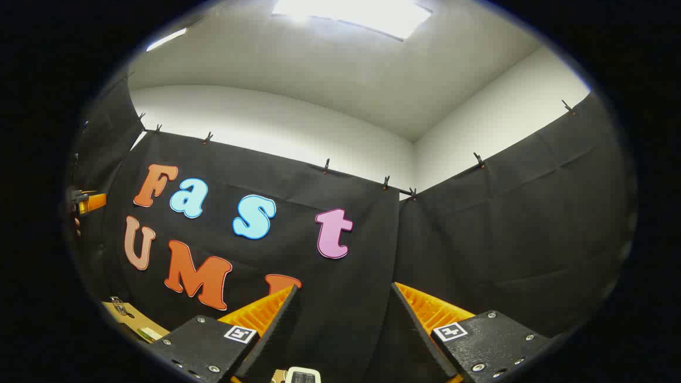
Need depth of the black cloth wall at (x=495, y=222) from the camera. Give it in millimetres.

581 mm

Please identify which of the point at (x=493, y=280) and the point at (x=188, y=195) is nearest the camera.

the point at (x=493, y=280)

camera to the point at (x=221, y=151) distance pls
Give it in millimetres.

860 mm

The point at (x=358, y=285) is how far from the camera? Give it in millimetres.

795 mm

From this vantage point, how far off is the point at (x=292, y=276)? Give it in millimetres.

723 mm

